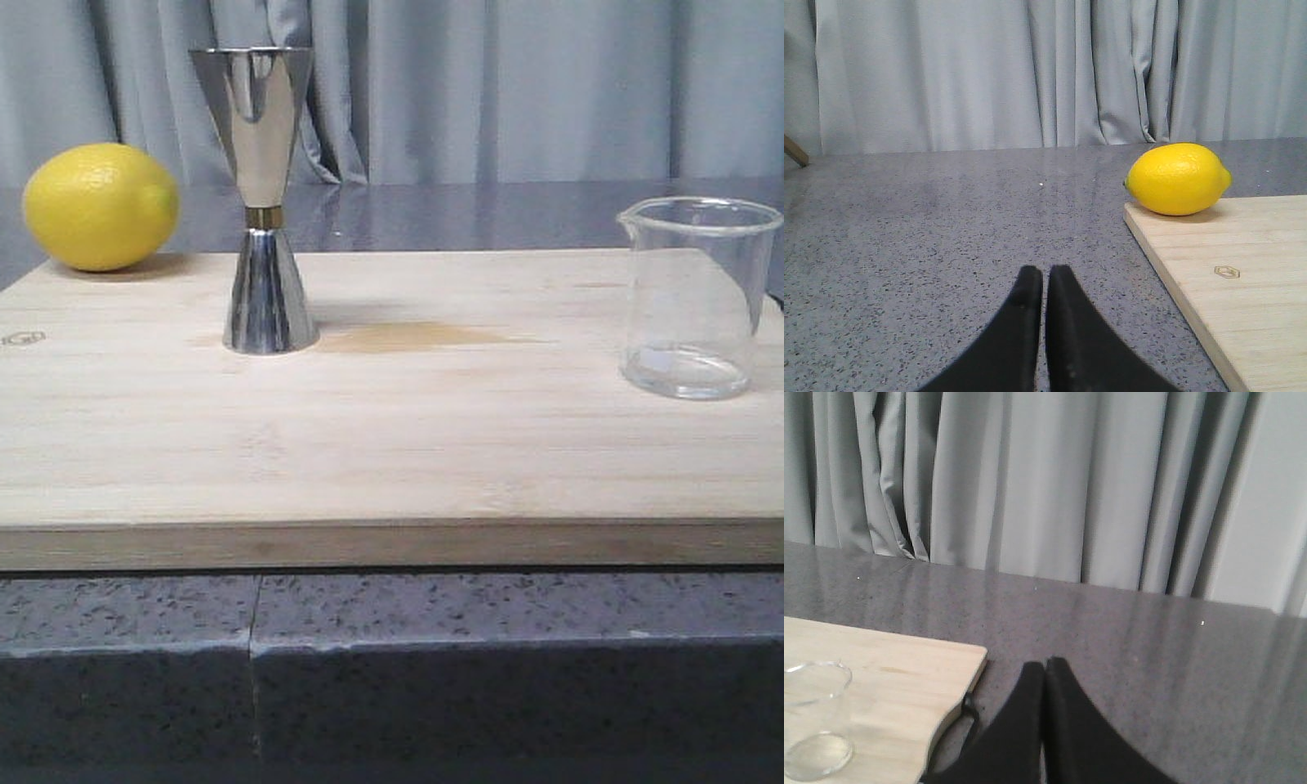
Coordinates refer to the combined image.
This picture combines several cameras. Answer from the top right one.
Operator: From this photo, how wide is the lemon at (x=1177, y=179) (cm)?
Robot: Approximately 7.4 cm.
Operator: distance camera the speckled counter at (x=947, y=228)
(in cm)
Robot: Approximately 40.5 cm.
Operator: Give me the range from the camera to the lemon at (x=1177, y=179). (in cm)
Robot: Approximately 34.5 cm.
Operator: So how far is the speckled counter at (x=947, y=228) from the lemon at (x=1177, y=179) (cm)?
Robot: Approximately 22.6 cm.
